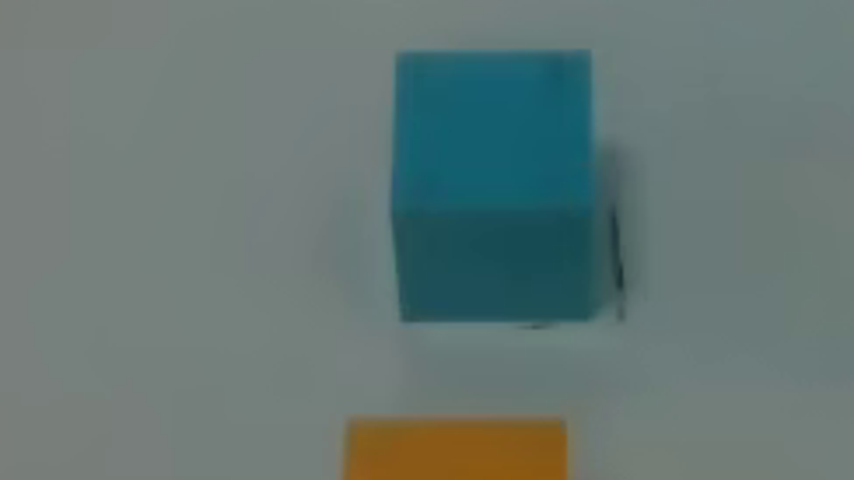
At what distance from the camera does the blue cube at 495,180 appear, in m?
0.418 m.
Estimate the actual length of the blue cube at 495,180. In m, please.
Looks like 0.055 m.
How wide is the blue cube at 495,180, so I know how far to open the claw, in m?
Maybe 0.039 m.
